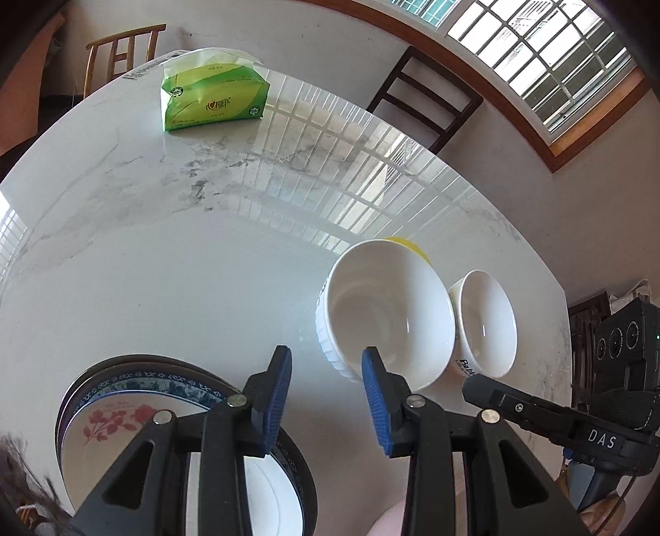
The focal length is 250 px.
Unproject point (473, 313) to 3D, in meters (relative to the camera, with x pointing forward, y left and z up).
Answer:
(0.261, -0.175, -0.033)

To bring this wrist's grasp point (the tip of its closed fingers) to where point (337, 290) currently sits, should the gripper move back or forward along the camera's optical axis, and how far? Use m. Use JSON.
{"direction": "forward", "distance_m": 0.061}

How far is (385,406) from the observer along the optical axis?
0.076 metres

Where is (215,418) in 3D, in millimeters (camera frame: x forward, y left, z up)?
(65, 34, -41)

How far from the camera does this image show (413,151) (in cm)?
39.5

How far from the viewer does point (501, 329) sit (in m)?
0.239

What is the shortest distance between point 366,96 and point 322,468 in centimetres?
106.3

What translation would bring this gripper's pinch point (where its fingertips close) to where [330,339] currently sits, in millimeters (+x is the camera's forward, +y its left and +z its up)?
(14, -3, 3)

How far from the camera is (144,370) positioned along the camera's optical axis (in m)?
0.123

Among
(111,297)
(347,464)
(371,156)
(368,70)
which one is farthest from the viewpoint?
(368,70)

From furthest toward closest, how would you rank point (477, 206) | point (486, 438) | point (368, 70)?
point (368, 70)
point (477, 206)
point (486, 438)

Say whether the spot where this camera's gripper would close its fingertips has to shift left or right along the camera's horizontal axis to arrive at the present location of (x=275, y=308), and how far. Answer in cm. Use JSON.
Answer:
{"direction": "left", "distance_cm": 4.0}

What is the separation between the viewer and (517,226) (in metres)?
1.052

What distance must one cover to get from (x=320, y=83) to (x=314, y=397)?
1.034 metres

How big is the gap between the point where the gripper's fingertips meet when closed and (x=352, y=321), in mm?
81

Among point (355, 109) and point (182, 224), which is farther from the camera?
point (355, 109)

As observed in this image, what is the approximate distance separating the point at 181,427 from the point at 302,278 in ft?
0.546

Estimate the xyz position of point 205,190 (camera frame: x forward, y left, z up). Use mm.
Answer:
(213, 116, 92)

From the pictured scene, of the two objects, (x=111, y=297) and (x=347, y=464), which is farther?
(x=347, y=464)

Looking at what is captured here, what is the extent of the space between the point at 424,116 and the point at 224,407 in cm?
105.3

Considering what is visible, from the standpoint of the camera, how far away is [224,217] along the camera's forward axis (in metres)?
0.212

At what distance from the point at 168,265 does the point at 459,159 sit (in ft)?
3.700

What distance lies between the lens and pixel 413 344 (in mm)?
206

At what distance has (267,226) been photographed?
0.738 ft

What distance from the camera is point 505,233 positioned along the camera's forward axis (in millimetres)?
439

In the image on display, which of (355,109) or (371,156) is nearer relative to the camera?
(371,156)

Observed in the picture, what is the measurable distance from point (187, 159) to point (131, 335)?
186 millimetres
